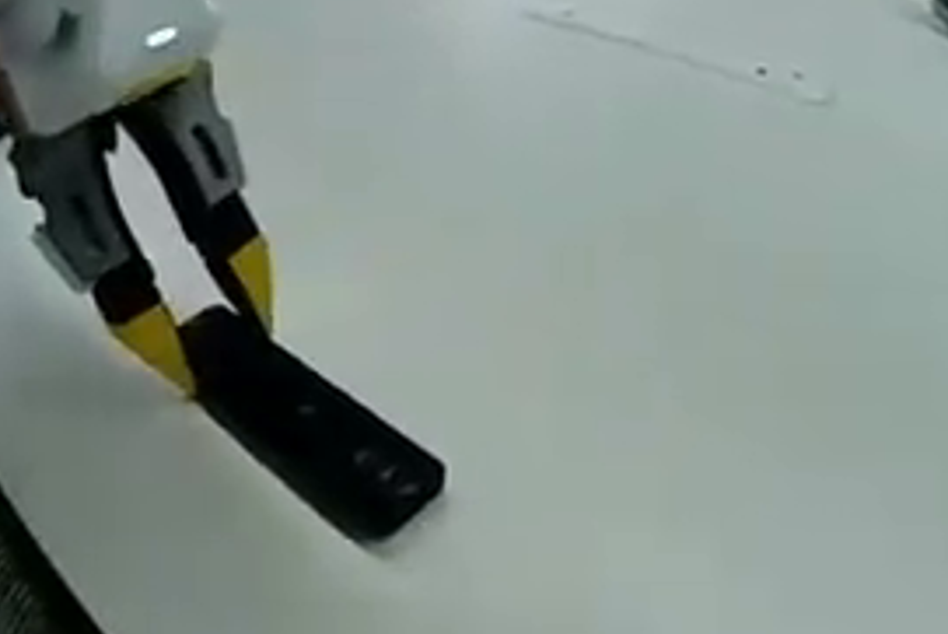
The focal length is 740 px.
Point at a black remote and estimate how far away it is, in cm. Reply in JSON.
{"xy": [369, 478], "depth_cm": 26.8}
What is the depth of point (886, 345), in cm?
33.8
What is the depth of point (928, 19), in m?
0.736
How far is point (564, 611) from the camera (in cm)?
24.8
